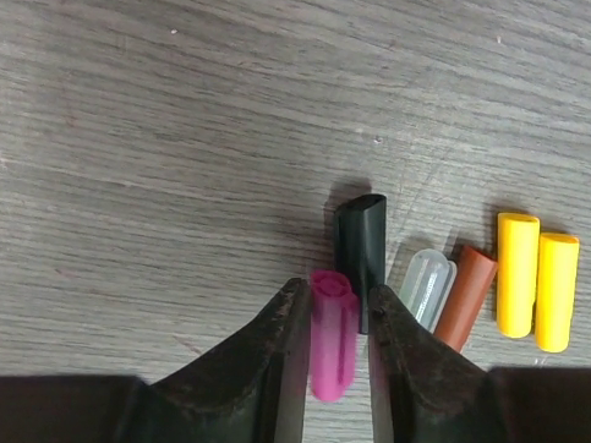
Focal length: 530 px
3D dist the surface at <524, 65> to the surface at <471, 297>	6.9 centimeters.
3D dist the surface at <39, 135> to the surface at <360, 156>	8.0 centimeters.
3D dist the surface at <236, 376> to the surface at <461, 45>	10.5 centimeters.
